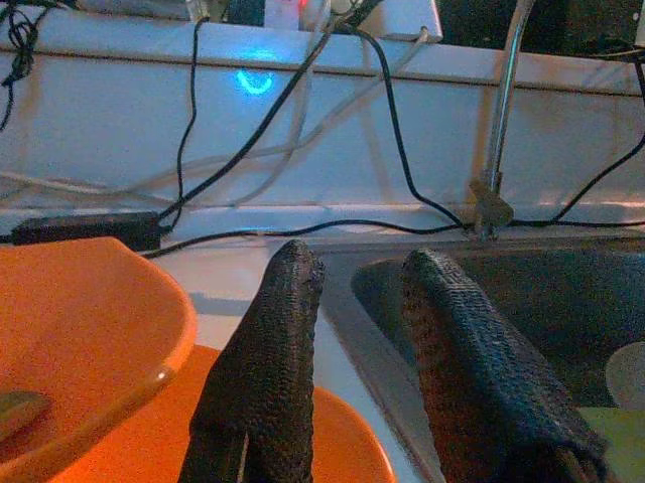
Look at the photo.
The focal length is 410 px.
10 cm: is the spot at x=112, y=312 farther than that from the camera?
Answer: Yes.
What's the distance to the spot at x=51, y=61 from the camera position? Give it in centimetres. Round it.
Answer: 38
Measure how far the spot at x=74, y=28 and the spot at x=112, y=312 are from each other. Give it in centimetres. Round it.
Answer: 34
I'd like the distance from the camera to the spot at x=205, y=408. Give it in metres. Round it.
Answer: 0.06
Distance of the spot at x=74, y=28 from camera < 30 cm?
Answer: No.
